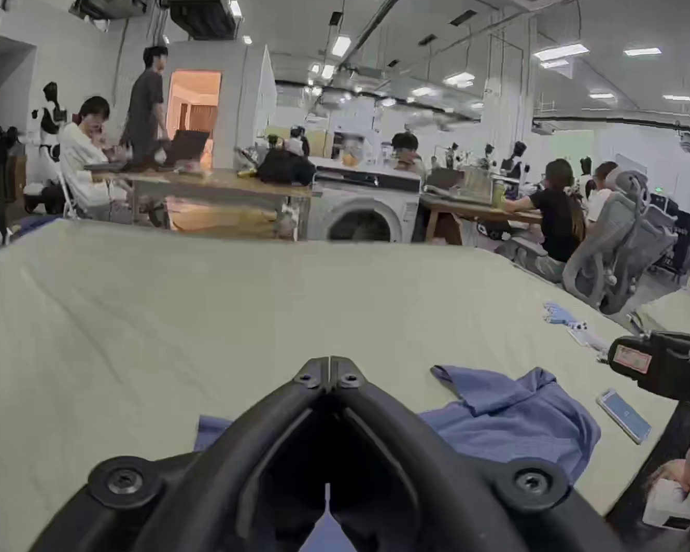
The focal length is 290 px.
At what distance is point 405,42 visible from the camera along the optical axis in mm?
6950

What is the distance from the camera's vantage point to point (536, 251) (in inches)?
52.81

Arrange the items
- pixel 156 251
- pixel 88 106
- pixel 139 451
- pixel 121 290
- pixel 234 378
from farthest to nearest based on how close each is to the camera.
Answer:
pixel 88 106, pixel 156 251, pixel 121 290, pixel 234 378, pixel 139 451

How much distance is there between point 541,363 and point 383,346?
1.189 ft

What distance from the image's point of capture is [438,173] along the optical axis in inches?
72.24

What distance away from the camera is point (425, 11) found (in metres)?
5.408

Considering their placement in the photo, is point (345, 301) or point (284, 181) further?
point (284, 181)

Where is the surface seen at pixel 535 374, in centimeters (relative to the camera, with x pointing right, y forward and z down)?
(37.5, 49.6, 20.7)

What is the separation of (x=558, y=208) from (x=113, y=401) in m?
1.972

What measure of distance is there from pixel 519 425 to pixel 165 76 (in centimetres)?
700.5

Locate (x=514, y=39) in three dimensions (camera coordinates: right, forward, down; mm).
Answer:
(4174, 4645, -5288)

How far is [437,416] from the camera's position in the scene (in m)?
0.405

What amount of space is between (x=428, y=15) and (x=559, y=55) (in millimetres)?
4225

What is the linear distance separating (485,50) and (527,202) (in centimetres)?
677.1

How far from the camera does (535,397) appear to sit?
17.35 inches

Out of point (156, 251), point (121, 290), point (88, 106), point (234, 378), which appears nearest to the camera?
point (234, 378)

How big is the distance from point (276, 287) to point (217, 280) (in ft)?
0.494

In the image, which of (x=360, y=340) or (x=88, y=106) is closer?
(x=360, y=340)

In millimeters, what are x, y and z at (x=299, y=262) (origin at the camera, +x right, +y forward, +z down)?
(-143, 921, -43)

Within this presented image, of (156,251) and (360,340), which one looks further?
(156,251)

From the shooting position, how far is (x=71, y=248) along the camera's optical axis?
63.5 centimetres

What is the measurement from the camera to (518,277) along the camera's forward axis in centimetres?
105.6

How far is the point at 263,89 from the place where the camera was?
548.3cm
